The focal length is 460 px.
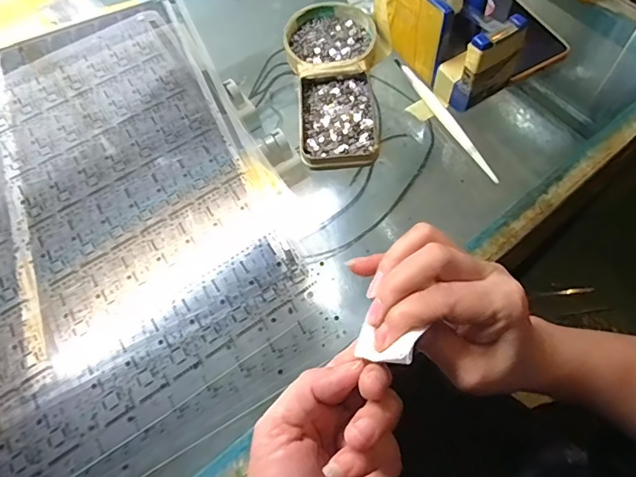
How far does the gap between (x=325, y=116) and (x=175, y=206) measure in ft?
0.448

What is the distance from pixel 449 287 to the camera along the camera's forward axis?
236 mm

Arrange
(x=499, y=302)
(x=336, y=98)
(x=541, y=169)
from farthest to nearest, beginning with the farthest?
(x=541, y=169) → (x=336, y=98) → (x=499, y=302)

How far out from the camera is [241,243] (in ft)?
1.093

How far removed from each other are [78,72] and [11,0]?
0.475 ft

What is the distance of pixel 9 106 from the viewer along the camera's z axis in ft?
1.352

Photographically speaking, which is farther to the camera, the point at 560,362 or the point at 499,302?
the point at 560,362

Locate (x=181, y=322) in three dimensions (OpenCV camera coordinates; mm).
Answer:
(-88, 53, 318)

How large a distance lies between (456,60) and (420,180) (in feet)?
0.638

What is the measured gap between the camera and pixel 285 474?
0.229 m

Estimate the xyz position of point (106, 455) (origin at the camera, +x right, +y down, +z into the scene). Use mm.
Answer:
(-122, 124, 297)

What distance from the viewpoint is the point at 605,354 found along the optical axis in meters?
0.288

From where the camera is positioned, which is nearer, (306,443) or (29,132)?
(306,443)

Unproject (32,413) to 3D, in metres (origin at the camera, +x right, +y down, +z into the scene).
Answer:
(-0.170, 0.103, 0.306)

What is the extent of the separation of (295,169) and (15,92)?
26.6cm

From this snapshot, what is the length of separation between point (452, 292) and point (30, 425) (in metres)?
0.262

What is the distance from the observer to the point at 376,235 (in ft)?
1.713

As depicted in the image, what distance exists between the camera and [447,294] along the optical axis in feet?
0.767

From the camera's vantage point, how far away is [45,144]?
391 mm

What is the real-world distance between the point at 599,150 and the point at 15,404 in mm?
447

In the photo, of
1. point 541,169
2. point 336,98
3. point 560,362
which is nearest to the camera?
point 560,362

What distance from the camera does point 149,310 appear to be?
0.322 meters

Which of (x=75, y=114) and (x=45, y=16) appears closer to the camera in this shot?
(x=75, y=114)
